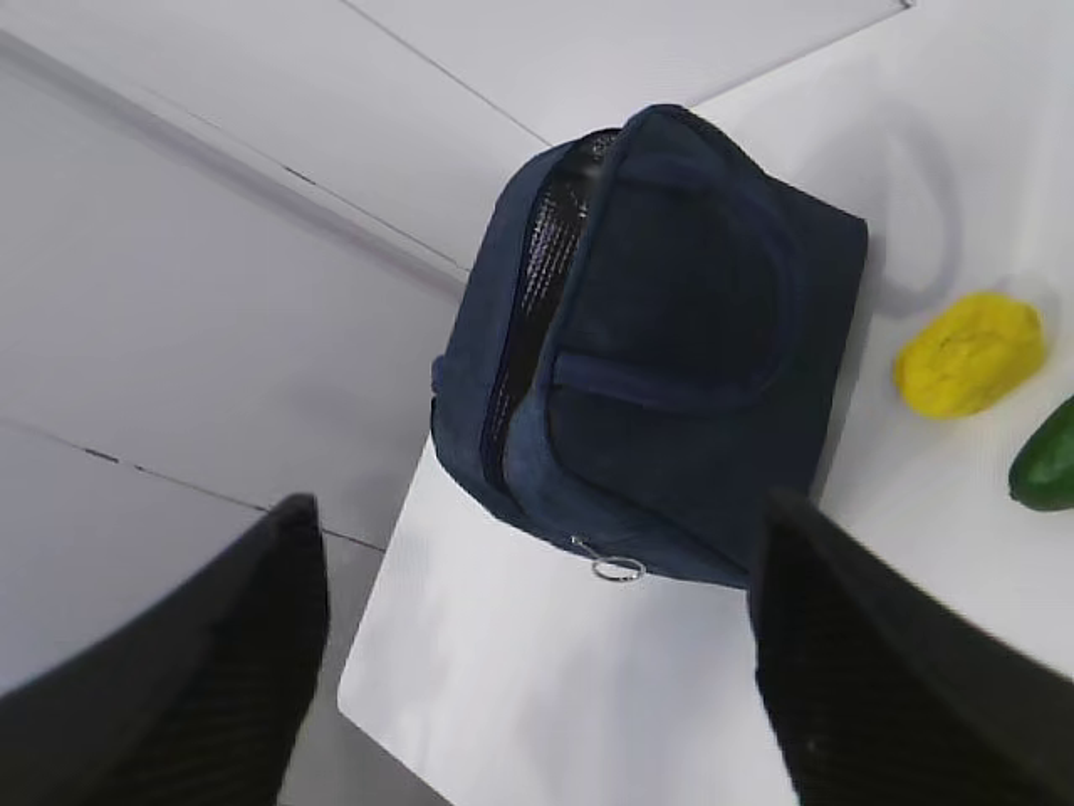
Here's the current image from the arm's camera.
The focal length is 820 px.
Q: Does the cucumber need to be pushed right or left to be horizontally centred in the photo? Answer in JSON.
A: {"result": "left"}
Q: in this photo, which way does the bag located at [635, 373] have to slide to end up at the cucumber: right or left? Answer in JSON.
A: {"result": "right"}
Q: Is the bag located at [635, 373] over 0.5 m wide? Answer in JSON.
A: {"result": false}
